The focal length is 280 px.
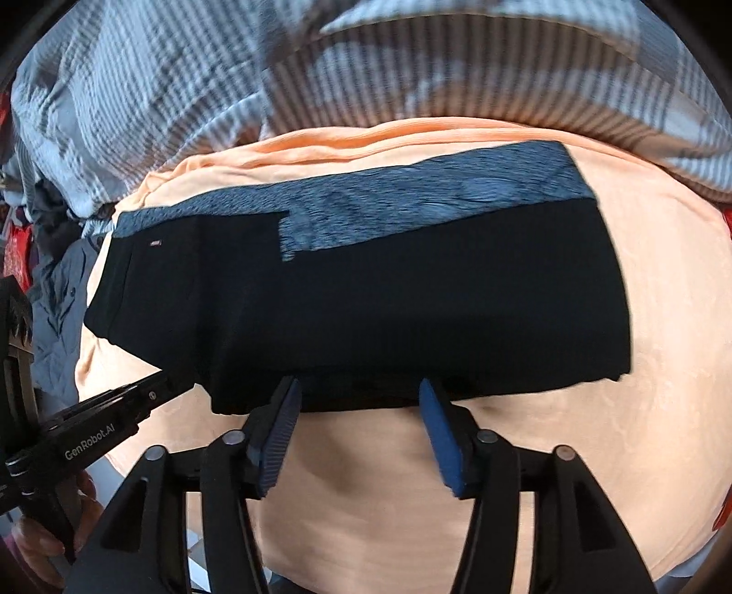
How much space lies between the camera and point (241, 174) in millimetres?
270

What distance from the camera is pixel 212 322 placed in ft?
0.756

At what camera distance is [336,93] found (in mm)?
203

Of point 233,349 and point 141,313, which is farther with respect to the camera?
point 141,313

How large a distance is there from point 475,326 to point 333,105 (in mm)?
238

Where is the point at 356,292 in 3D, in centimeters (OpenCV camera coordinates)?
(-0.2, -1.2, 18.2)

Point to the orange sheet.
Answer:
[663, 365]

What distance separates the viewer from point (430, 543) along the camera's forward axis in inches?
5.45

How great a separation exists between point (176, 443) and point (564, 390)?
0.347 metres

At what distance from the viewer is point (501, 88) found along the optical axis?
0.154 m

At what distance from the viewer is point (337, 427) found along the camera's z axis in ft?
0.600

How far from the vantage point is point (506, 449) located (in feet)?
0.215

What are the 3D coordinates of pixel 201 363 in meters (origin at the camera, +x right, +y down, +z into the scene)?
(-0.143, 0.047, 0.224)

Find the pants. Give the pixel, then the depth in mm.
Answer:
(411, 292), 166 mm

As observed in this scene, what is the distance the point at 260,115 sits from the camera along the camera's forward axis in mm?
225

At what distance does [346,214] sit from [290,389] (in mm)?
122

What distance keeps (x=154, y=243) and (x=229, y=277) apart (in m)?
0.136

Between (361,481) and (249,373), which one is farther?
(249,373)

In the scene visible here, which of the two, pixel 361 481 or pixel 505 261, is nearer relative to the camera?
pixel 505 261
